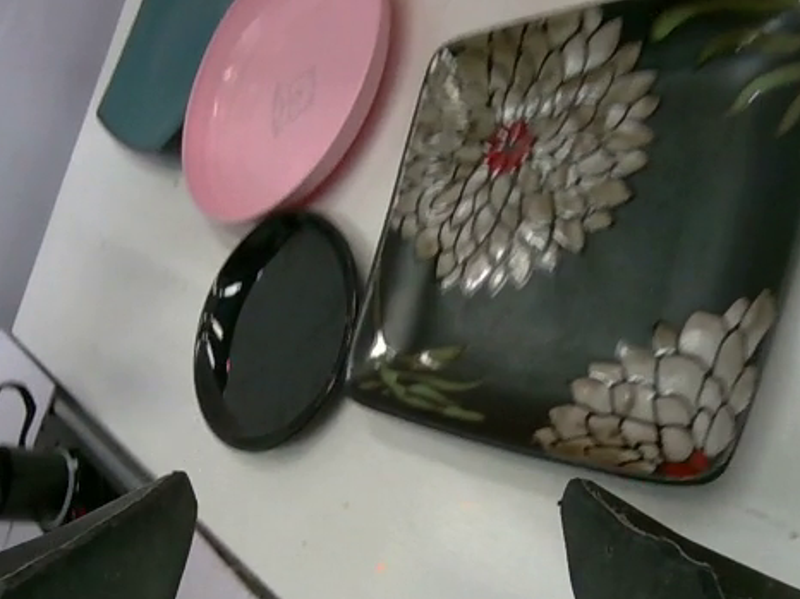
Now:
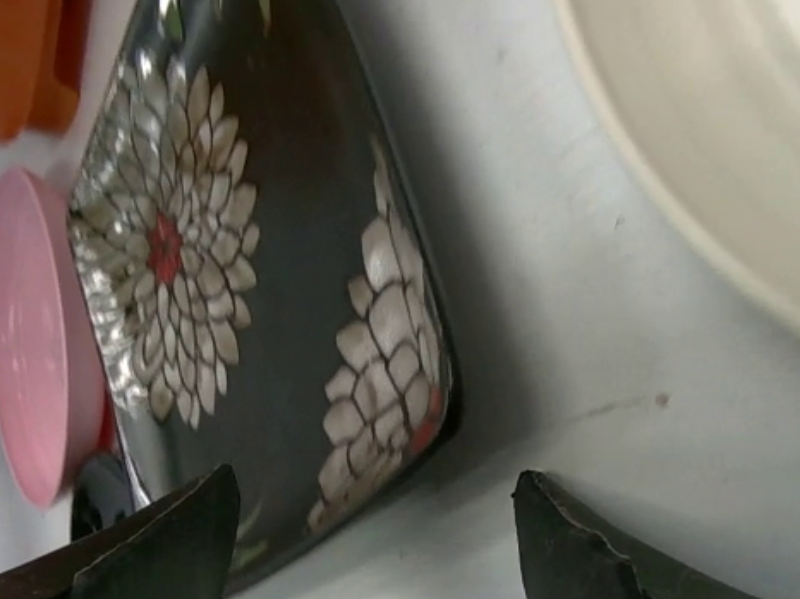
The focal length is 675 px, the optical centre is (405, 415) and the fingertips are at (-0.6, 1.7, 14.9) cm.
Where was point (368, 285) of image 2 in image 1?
[675, 343]
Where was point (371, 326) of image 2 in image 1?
[659, 366]
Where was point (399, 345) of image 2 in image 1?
[675, 397]
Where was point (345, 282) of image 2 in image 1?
[657, 323]
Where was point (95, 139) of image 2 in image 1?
[515, 22]
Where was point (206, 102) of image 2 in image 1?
[636, 96]
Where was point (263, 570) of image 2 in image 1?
[460, 432]
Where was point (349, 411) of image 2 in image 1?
[603, 394]
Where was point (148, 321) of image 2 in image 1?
[452, 181]
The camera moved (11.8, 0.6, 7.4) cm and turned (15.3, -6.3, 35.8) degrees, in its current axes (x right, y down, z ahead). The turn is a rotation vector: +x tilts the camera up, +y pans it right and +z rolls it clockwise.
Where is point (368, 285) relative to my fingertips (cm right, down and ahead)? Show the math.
Same point in image 1: (675, 343)
Lens distortion: small
Corrected for the turn = (675, 343) rotated by (-15.3, 6.3, -35.8) degrees = (711, 342)
Disparity in x = 711 - 368 = 343 px
Pixels from centre = 711 - 405 = 306 px
Depth = (focal length · move right - pixels from centre · move ahead) / disparity = (675 · 11.8 - 306 · 7.4) / 343 = (7965 - 2264.4) / 343 = 5700.6 / 343 = 16.6 cm
Right of the camera = (x - centre x) · depth / focal length = (368 - 405) · 16.6 / 675 = -0.9 cm
Down from the camera = (y - centre y) · depth / focal length = (285 - 415) · 16.6 / 675 = -3.2 cm
Offset = (right, down, depth) - fingertips = (-0.9, -3.2, 16.6) - (-0.6, 1.7, 14.9) = (-0.3, -4.9, 1.7) cm
Would the fingertips close on that exact spot? no
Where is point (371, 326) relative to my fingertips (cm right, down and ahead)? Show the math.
Same point in image 1: (659, 366)
Lens distortion: small
Corrected for the turn = (659, 366) rotated by (-15.3, 6.3, -35.8) degrees = (714, 370)
Disparity in x = 714 - 371 = 343 px
Pixels from centre = 714 - 405 = 309 px
Depth = (focal length · move right - pixels from centre · move ahead) / disparity = (675 · 11.8 - 309 · 7.4) / 343 = (7965 - 2286.6) / 343 = 5678.4 / 343 = 16.6 cm
Right of the camera = (x - centre x) · depth / focal length = (371 - 405) · 16.6 / 675 = -0.8 cm
Down from the camera = (y - centre y) · depth / focal length = (326 - 415) · 16.6 / 675 = -2.2 cm
Offset = (right, down, depth) - fingertips = (-0.8, -2.2, 16.6) - (-0.6, 1.7, 14.9) = (-0.2, -3.9, 1.7) cm
Would the fingertips close on that exact spot? no
